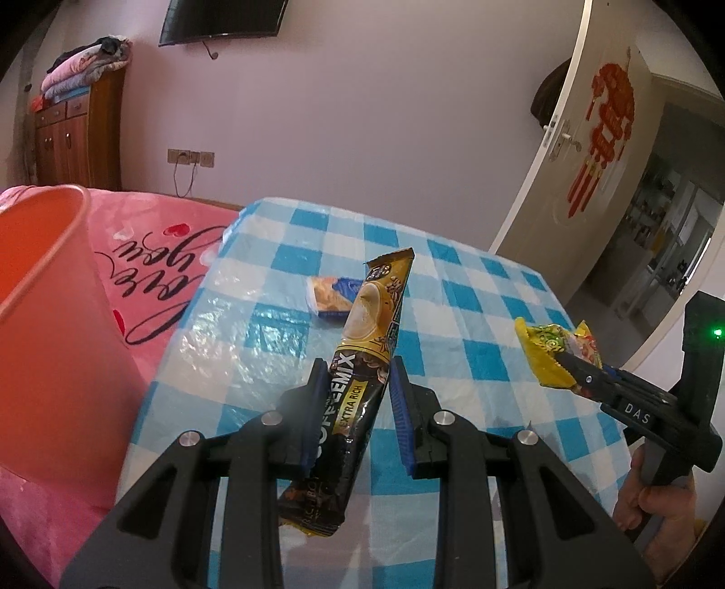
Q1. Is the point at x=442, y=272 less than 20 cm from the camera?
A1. No.

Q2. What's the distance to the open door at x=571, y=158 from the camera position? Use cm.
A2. I'd say 83.0 cm.

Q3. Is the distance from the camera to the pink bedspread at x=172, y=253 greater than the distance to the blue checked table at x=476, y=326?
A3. Yes.

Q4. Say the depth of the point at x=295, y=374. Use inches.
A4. About 8.6 in from the camera.

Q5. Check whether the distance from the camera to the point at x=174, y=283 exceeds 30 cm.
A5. Yes.

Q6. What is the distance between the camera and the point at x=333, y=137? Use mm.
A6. It's 1214 mm away.

